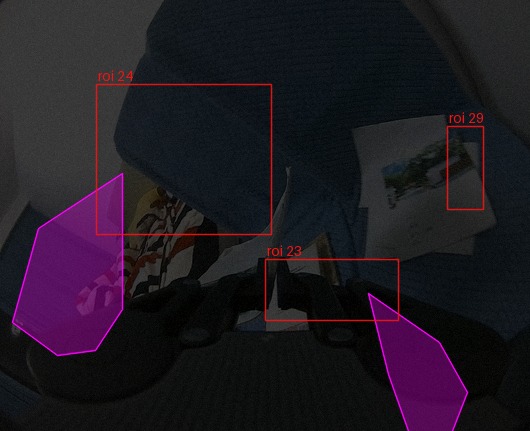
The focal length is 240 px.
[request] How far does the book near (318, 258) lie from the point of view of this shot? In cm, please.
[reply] Approximately 44 centimetres.
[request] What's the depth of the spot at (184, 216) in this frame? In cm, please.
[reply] Approximately 93 centimetres.
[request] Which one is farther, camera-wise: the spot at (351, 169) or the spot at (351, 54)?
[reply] The spot at (351, 169).
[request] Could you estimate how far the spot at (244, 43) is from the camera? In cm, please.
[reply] Approximately 32 centimetres.
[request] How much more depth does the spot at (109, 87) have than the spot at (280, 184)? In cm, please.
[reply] Approximately 74 centimetres.
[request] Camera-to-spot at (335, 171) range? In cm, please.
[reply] Approximately 45 centimetres.
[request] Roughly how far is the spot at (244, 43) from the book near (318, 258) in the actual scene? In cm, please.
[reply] Approximately 39 centimetres.
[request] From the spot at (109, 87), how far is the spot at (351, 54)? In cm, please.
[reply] Approximately 168 centimetres.
